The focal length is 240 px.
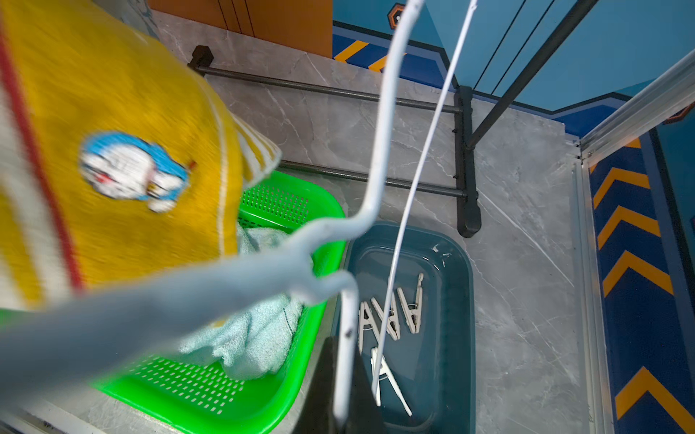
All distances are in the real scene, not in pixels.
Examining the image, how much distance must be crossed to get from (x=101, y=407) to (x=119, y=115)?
374 millimetres

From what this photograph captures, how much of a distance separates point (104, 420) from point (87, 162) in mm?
352

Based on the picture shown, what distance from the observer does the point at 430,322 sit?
13.78 inches

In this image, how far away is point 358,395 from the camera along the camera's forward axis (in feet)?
0.218

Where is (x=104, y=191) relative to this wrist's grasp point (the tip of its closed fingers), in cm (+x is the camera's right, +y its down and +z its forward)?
(-13.7, -6.2, 4.5)

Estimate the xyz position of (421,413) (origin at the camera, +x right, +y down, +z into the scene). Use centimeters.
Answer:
(10.3, 23.9, 30.8)

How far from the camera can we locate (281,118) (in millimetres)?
498

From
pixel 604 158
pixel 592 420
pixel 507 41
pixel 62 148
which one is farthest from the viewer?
pixel 604 158

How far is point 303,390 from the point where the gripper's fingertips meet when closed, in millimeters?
283

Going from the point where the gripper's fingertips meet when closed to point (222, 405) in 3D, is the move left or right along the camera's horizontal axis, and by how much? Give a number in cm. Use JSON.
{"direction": "left", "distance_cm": 12.3}

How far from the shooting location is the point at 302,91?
529 mm

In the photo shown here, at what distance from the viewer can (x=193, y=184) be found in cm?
16.5

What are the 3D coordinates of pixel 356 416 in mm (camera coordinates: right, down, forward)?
(4, 48, 61)

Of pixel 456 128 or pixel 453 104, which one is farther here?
pixel 453 104

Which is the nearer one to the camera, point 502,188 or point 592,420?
point 592,420

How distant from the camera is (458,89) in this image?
522 mm

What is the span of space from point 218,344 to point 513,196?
1.711 feet

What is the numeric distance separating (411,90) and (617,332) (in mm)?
537

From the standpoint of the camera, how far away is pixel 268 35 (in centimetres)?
58.2

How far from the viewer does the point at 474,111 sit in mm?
517

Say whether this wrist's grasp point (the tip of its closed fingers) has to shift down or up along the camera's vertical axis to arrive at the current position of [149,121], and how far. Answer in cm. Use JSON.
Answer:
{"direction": "up", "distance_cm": 10.1}

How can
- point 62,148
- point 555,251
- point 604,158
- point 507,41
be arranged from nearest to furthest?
1. point 62,148
2. point 555,251
3. point 507,41
4. point 604,158

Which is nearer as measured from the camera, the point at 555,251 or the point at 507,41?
the point at 555,251

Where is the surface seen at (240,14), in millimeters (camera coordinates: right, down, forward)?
(-229, -425, 560)

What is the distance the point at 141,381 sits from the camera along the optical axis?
24.1 cm

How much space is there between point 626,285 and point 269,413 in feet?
1.843

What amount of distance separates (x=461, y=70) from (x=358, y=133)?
0.822ft
